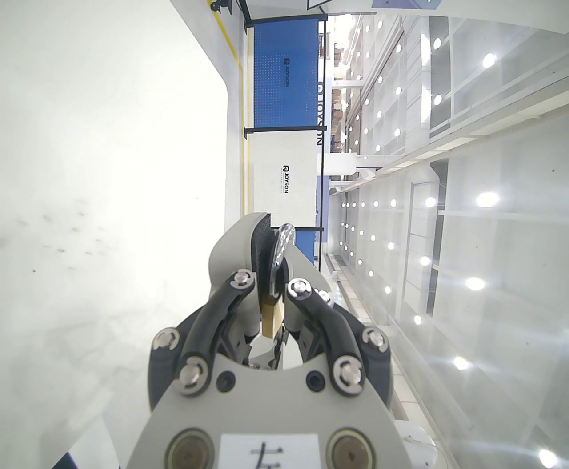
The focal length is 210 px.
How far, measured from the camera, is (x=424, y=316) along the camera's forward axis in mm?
6422

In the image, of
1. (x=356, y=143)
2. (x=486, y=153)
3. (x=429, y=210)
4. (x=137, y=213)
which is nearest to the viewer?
(x=137, y=213)

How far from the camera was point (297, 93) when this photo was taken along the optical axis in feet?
9.607

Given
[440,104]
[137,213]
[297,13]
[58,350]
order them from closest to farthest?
[58,350]
[137,213]
[297,13]
[440,104]

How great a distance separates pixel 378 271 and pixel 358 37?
341.04 inches

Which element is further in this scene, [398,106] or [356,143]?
[356,143]

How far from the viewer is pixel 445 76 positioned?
5158 millimetres

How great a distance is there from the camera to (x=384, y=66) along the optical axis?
7073 mm

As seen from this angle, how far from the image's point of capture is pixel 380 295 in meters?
8.441

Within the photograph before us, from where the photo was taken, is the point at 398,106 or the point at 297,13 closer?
the point at 297,13

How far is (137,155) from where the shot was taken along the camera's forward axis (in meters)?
0.288

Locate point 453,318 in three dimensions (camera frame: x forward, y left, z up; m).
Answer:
(5.508, -4.792, -2.281)

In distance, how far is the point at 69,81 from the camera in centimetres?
18.4

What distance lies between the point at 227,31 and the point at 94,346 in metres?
3.169

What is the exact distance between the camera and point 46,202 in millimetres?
180

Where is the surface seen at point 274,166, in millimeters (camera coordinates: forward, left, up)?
(3140, 30, 1005)

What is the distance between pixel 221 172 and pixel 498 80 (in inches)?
259.29

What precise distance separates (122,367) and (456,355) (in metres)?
7.674

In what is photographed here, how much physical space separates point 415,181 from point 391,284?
3738 millimetres

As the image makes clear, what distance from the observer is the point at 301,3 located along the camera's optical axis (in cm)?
249.0

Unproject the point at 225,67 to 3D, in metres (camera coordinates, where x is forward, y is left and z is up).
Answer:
(2.291, 0.574, 1.857)

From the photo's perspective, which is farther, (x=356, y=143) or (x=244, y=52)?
(x=356, y=143)

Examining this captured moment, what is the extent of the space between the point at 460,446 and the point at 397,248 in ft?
18.744
